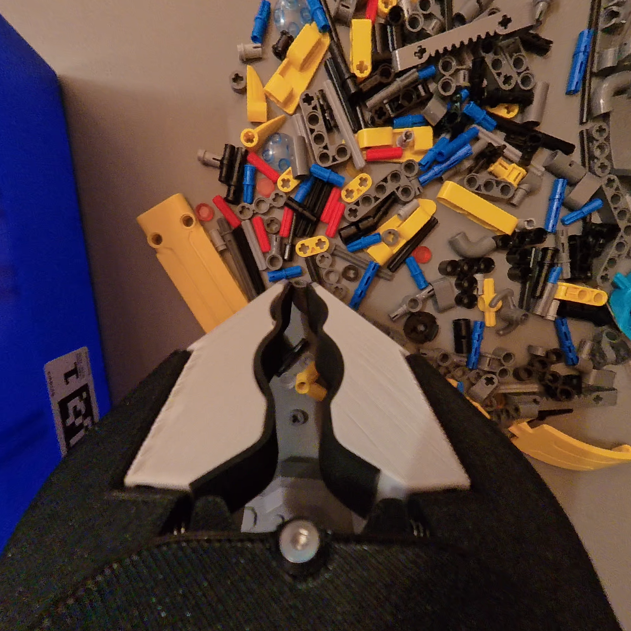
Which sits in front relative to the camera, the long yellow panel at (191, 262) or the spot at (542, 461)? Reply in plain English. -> In the depth comparison of the long yellow panel at (191, 262) and the spot at (542, 461), the closer one is the long yellow panel at (191, 262).
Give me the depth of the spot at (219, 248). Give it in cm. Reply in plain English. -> Looking through the camera, the spot at (219, 248) is about 15.6 cm away.
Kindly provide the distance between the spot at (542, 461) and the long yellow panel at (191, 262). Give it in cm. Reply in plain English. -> distance from the spot at (542, 461) to the long yellow panel at (191, 262) is roughly 20.7 cm
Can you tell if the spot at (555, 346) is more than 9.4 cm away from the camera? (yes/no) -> Yes.
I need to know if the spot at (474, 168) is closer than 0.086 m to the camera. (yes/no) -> No.
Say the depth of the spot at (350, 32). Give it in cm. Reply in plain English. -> The distance between the lens and the spot at (350, 32) is 15.1 cm.
